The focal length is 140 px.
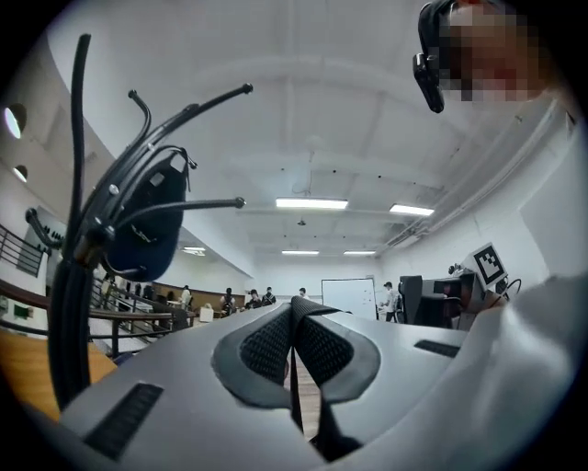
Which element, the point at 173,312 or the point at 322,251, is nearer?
the point at 173,312

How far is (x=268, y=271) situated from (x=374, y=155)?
4902 mm

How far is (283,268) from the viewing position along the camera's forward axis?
17.684 feet

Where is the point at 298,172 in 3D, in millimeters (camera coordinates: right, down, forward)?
(127, -1280, 2635)

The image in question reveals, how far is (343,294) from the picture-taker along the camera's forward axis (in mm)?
2563

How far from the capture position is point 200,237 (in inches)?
79.18

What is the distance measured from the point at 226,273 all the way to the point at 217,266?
453 millimetres

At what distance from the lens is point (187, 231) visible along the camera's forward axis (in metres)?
1.73

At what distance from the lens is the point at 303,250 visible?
5.43 m

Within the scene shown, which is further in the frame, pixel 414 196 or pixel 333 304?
pixel 414 196

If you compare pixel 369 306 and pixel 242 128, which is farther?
pixel 369 306

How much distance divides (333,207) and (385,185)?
1706 millimetres

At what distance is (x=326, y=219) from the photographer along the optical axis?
3.93 meters

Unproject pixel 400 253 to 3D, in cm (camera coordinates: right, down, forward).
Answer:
(430.8, 69.0, 467.3)

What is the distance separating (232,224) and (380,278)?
6.32 meters

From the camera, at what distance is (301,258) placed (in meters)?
5.62

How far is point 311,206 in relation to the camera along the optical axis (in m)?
2.33
